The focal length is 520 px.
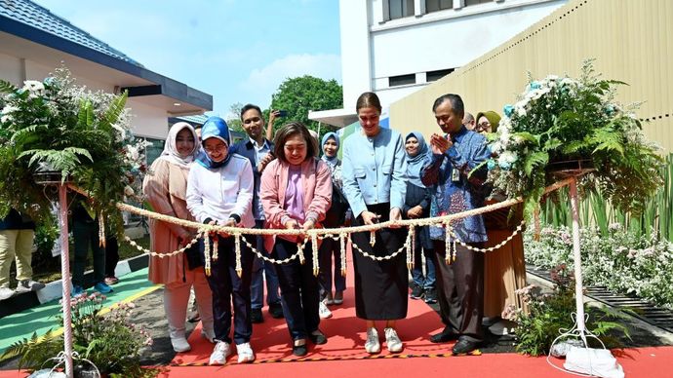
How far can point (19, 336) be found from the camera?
15.8 feet

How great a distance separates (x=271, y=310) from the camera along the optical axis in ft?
16.8

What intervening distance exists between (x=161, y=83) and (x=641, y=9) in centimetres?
872

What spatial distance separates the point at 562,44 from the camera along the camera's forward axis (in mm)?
7543

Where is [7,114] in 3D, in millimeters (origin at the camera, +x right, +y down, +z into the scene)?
(-1963, -445, 3084)

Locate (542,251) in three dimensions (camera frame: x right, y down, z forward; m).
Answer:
(2.67, 0.81, 6.69)

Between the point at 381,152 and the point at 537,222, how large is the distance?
4.00ft

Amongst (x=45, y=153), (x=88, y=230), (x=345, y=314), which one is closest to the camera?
(x=45, y=153)

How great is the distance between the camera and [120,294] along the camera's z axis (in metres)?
6.52

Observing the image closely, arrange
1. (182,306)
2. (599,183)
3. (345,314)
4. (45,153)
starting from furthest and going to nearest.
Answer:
(345,314), (182,306), (599,183), (45,153)

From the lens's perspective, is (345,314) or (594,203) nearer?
(345,314)

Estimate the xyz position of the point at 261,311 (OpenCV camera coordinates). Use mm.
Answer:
(-732, 1200, 5070)

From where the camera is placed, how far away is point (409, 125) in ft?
53.7

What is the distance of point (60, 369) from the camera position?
10.7 feet

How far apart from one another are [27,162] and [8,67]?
5659 millimetres

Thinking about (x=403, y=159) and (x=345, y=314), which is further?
(x=345, y=314)

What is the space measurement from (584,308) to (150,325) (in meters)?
3.77

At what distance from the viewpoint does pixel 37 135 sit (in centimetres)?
309

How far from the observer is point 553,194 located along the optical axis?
374 centimetres

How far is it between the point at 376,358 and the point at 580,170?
1.89 meters

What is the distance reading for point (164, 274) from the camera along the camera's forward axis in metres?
4.04

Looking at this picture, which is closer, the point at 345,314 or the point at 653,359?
the point at 653,359

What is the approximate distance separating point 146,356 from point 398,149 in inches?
99.2
